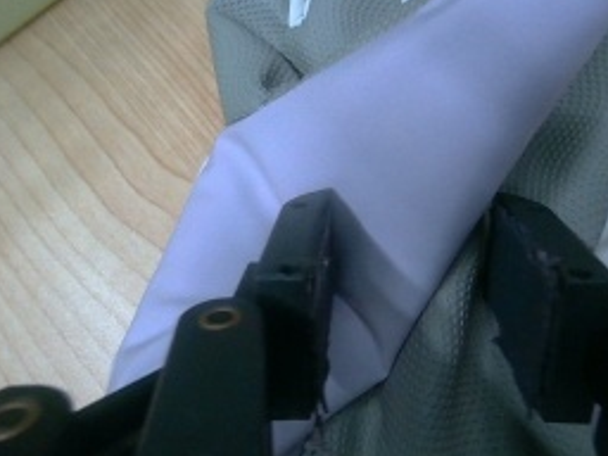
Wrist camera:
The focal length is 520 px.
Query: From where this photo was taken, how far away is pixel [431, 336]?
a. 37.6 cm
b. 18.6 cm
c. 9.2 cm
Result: c.
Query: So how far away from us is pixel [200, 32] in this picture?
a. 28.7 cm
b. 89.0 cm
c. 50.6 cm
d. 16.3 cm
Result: d.
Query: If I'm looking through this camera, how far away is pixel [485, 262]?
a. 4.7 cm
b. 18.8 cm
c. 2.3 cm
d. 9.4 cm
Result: d.
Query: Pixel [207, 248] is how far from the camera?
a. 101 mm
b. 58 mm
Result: a.
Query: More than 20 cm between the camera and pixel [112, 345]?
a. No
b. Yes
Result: a.
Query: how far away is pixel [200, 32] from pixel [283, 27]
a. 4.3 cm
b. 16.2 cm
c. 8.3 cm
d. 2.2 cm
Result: a.
